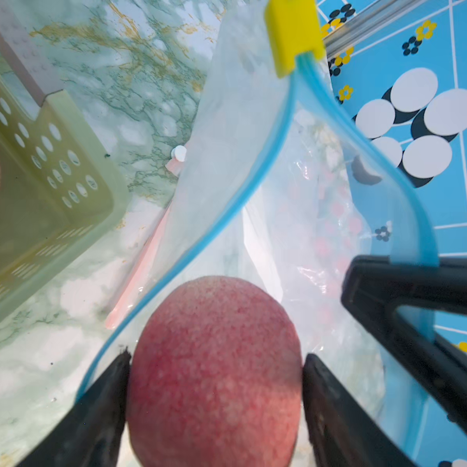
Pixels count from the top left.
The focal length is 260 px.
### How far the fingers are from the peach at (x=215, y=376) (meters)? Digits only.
0.027

